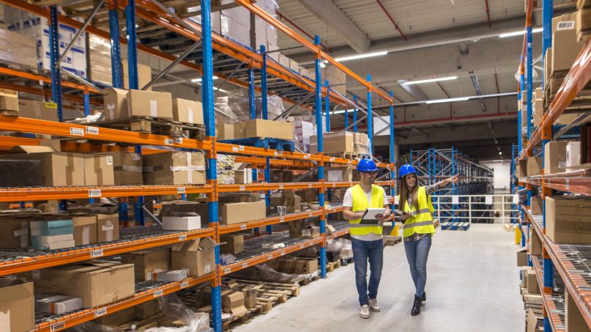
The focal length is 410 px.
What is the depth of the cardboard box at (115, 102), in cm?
413.7
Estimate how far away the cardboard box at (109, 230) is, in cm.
405.9
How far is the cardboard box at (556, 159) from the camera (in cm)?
326.2
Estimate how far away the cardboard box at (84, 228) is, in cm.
384.6
